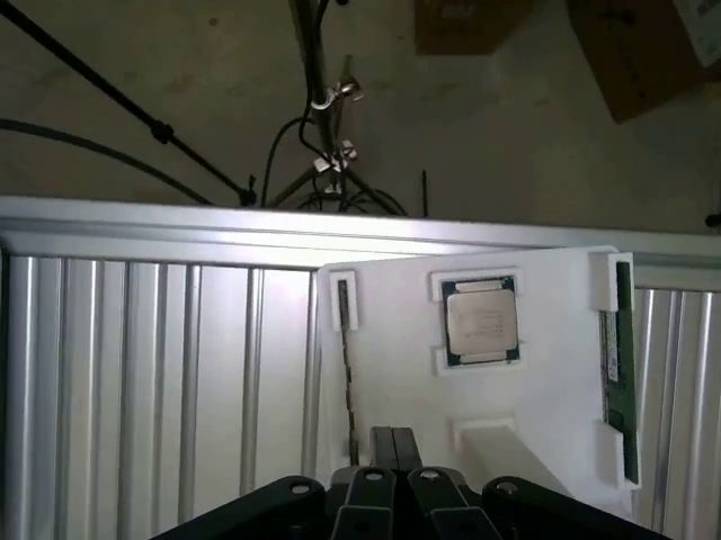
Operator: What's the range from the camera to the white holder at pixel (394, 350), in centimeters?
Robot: Somewhere near 28.1 cm.
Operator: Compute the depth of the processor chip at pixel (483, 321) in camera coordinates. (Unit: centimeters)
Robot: Roughly 26.9 cm from the viewpoint.
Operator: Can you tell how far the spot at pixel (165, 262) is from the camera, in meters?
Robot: It's roughly 0.284 m from the lens.
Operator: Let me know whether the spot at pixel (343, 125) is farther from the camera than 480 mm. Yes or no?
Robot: yes
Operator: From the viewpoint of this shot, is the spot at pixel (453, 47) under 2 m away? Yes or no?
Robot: yes
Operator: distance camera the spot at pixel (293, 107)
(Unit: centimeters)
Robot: I'd estimate 111.9 cm.
